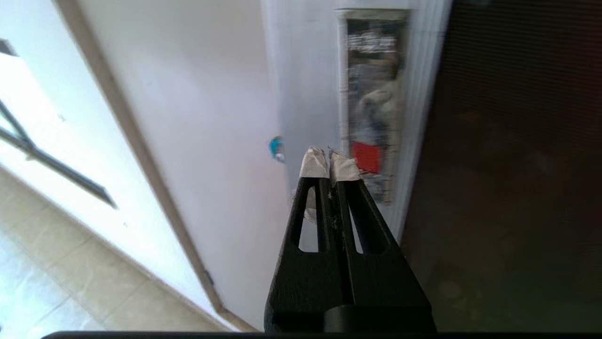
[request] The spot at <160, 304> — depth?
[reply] Around 159.7 cm
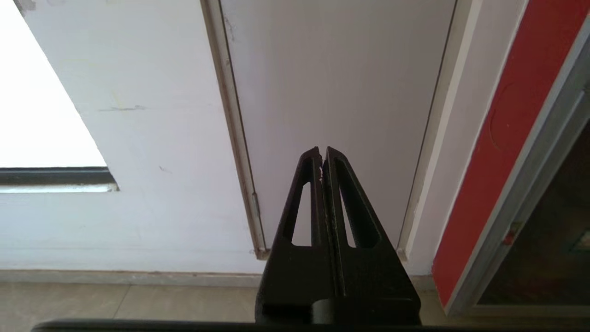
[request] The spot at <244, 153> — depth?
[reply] Around 90.5 cm
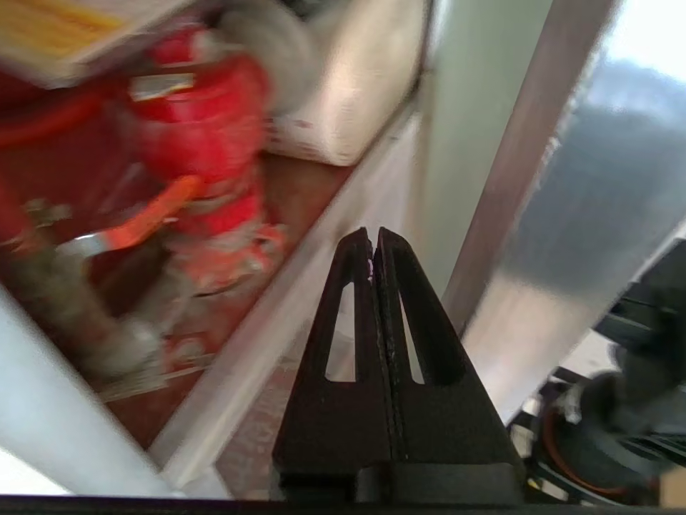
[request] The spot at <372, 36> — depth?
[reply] Around 53.3 cm
